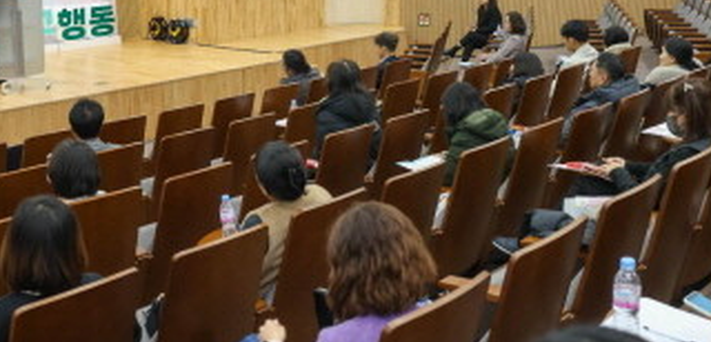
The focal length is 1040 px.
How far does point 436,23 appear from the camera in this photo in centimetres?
1449

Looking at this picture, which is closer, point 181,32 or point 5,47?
point 5,47

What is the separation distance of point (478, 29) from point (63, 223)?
971 centimetres

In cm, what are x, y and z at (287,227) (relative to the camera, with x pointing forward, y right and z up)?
(356, -23, -19)

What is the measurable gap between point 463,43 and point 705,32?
9.02ft

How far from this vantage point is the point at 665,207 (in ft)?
11.6

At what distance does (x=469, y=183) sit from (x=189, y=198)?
1.12 m

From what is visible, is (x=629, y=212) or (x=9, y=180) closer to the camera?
(x=629, y=212)

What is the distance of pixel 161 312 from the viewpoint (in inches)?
118

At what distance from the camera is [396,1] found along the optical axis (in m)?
13.5

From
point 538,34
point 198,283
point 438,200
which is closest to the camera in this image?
point 198,283

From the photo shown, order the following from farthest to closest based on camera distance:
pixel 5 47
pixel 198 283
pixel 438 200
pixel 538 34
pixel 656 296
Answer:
pixel 538 34
pixel 5 47
pixel 438 200
pixel 656 296
pixel 198 283

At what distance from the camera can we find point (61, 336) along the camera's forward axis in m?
2.64

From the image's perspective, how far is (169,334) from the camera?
300 centimetres

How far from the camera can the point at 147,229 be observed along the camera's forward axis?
4562mm

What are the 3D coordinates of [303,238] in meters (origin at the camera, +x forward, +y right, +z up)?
(3.38, -0.17, -0.22)

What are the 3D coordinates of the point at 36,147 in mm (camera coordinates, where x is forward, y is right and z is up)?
(5822, -1780, 132)

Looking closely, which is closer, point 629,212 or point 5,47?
point 629,212

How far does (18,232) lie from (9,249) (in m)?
0.06

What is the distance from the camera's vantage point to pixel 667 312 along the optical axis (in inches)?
112

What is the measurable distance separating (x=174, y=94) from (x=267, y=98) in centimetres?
226

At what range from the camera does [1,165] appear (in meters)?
5.64

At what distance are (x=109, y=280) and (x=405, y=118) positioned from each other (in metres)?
2.74
